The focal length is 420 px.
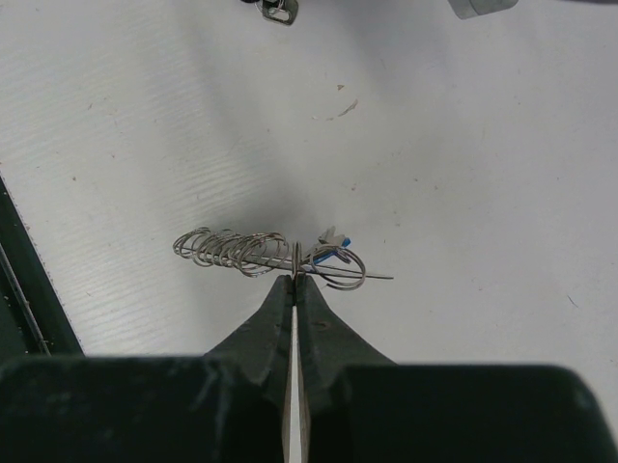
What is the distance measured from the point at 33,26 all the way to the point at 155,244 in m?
0.161

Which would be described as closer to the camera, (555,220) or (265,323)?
(265,323)

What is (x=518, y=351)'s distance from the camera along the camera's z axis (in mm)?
324

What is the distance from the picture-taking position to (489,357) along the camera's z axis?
1.051 feet

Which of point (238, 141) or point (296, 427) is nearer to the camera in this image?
point (296, 427)

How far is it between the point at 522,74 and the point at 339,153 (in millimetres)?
156

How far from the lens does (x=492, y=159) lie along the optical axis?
317 millimetres

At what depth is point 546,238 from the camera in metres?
0.325

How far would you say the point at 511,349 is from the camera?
0.323m

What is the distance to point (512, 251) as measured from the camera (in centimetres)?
32.1

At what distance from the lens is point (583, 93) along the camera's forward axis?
32.8 cm

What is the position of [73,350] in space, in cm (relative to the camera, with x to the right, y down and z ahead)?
(-15.9, 8.1, 27.6)

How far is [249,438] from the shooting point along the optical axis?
48mm

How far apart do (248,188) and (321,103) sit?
3.11 inches

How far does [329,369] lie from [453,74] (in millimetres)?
295

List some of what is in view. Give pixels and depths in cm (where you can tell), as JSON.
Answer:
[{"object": "blue tag", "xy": [341, 242], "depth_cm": 29.8}, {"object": "keyring", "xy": [228, 251]}]

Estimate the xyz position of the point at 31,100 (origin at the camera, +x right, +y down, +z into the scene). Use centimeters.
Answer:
(-18.0, -8.5, 26.4)

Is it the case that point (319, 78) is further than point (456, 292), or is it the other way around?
point (456, 292)
